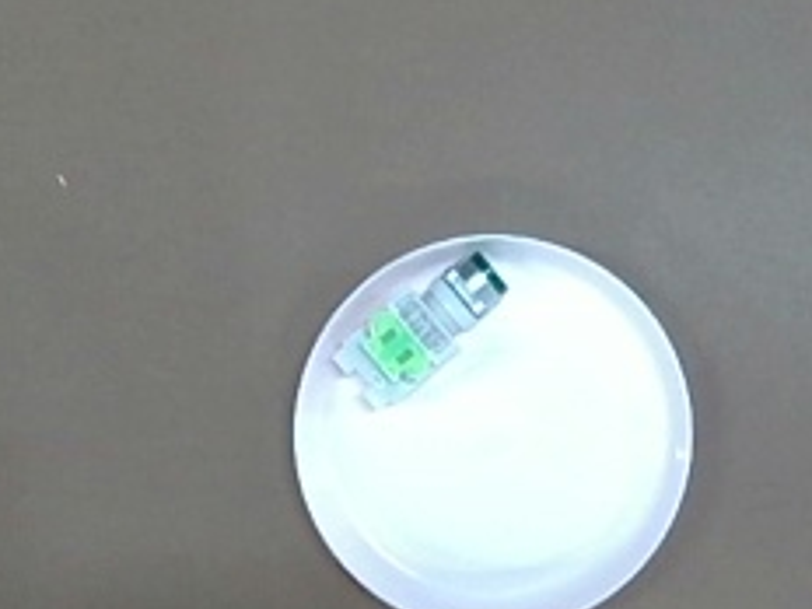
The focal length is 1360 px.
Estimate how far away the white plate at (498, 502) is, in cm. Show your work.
True size ~ 18.6 cm
Edges: (295, 434), (691, 434)
Size in the image = 691 - 295 = 396 px
Depth = focal length * true size / size in the image = 1360 * 18.6 / 396 = 63.9 cm
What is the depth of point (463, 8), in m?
0.631
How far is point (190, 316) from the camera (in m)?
0.645
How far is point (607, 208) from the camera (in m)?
0.638
